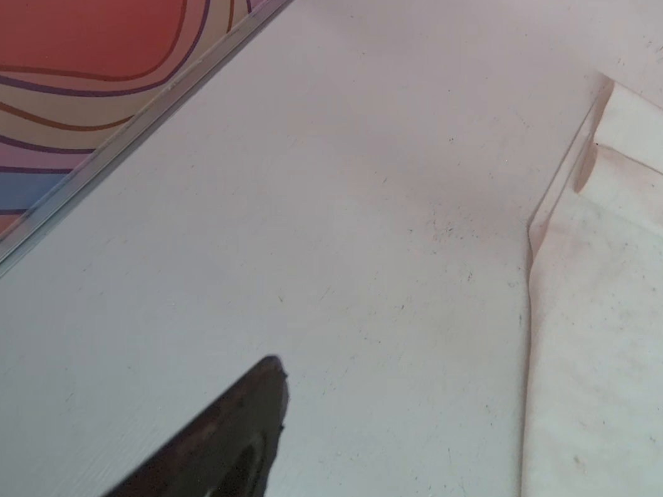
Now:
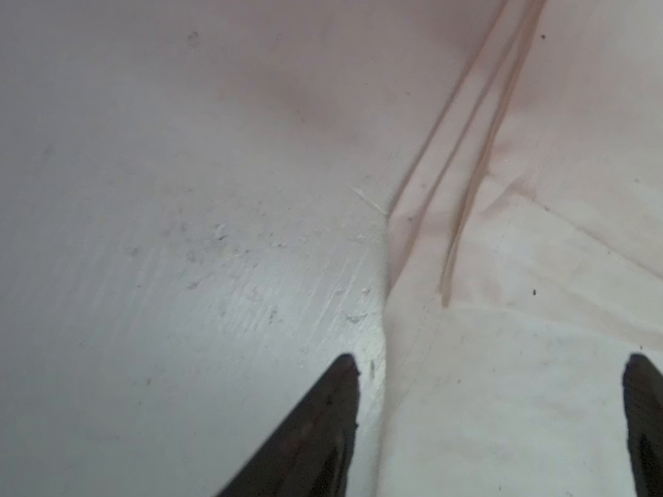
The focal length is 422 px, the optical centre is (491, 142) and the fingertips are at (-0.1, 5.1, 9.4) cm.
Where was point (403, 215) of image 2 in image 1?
[537, 224]
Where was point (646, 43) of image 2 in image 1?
[644, 149]
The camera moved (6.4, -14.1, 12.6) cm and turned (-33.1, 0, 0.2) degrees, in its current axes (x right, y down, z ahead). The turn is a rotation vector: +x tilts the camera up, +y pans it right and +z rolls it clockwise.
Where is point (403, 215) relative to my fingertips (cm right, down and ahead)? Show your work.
Match in image 1: (537, 224)
Lens distortion: small
Corrected for the turn = (537, 224) rotated by (33.1, 0, -0.2) degrees = (540, -30)
Shift in y = -30 - 215 = -245 px
Pixels from centre = -30 - 142 = -172 px
Depth = (focal length * move down - pixels from centre * move ahead) / shift = (422 * (-14.1) - (-172) * 12.6) / (-245) = (-5950.2 - (-2167.2)) / (-245) = -3783 / (-245) = 15.4 cm
Right of the camera ~ -3.2 cm
Down from the camera ~ 2.5 cm
Offset = (right, down, depth) - fingertips = (-3.2, 2.5, 15.4) - (-0.1, 5.1, 9.4) = (-3.1, -2.6, 6.0) cm
Between the fingers? no
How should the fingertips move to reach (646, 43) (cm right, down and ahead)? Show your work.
Match in image 1: (644, 149)
Lens distortion: small
Corrected for the turn = (644, 149) rotated by (33.1, 0, -0.2) degrees = (671, -124)
Shift in y = -124 - 43 = -167 px
Pixels from centre = -124 - 142 = -266 px
Depth = (focal length * move down - pixels from centre * move ahead) / shift = (422 * (-14.1) - (-266) * 12.6) / (-167) = (-5950.2 - (-3351.6)) / (-167) = -2598.6 / (-167) = 15.6 cm
Right of the camera ~ 5.7 cm
Down from the camera ~ -3.4 cm
Offset = (right, down, depth) - fingertips = (5.7, -3.4, 15.6) - (-0.1, 5.1, 9.4) = (5.8, -8.5, 6.2) cm
Between the fingers? no
